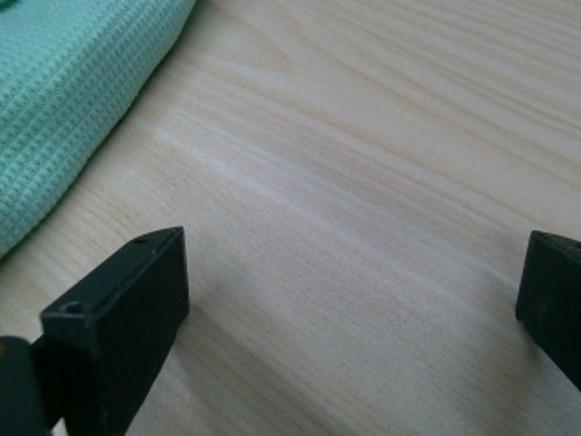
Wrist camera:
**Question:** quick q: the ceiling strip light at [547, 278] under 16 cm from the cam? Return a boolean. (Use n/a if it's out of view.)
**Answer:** n/a

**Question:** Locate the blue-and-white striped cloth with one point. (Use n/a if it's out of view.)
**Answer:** n/a

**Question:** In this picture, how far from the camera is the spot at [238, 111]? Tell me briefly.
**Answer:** Roughly 13.4 cm from the viewpoint.

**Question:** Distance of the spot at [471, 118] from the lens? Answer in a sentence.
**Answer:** The spot at [471, 118] sits about 12.8 cm away.

